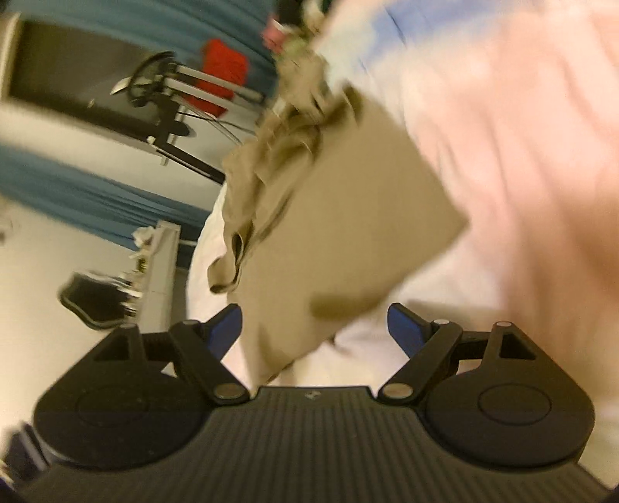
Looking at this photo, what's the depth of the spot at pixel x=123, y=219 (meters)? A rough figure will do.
It's 1.72 meters away.
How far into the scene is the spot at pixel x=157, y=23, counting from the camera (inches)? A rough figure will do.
About 38 inches from the camera.
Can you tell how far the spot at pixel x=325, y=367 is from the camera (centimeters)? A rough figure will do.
21 centimeters.
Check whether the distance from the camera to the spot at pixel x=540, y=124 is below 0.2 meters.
yes
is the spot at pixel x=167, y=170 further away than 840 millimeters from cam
yes
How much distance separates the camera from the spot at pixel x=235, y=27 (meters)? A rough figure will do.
Estimated at 1.11 meters.
